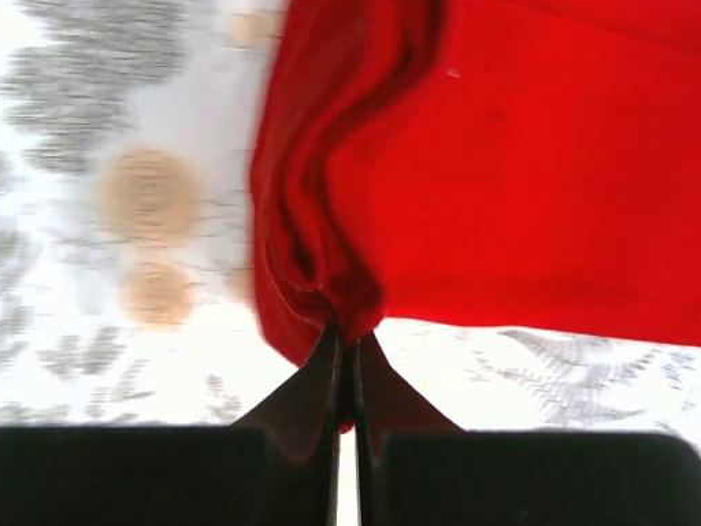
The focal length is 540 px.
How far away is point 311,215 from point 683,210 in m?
0.197

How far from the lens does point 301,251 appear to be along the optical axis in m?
0.171

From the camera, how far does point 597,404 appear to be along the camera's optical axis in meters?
0.293

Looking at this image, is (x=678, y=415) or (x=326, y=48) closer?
(x=326, y=48)

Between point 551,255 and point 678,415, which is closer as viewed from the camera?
point 551,255

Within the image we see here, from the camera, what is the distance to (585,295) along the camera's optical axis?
0.265 m

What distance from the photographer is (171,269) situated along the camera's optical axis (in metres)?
0.230

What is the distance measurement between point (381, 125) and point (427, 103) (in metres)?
0.027

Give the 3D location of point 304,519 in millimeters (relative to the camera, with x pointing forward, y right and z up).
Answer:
(53, -5, -25)

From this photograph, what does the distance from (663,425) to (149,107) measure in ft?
1.038

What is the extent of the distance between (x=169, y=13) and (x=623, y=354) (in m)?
0.272

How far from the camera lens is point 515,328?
26.9 cm

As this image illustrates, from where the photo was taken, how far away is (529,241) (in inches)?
9.81

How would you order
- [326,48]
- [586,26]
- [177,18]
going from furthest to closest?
1. [586,26]
2. [177,18]
3. [326,48]

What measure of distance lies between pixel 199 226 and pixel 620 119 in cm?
19.4

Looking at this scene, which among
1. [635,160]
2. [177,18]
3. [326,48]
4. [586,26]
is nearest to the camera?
[326,48]

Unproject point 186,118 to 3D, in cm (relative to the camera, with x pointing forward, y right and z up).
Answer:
(21.5, -6.5, 5.8)

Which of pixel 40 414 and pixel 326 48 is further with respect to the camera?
pixel 40 414

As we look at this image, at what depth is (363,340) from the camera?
12.9cm

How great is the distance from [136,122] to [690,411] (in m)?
0.329

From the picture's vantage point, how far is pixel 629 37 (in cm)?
23.3

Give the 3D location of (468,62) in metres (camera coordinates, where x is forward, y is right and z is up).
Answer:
(0.221, 0.049, 0.083)

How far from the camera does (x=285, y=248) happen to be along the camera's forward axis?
0.173 meters
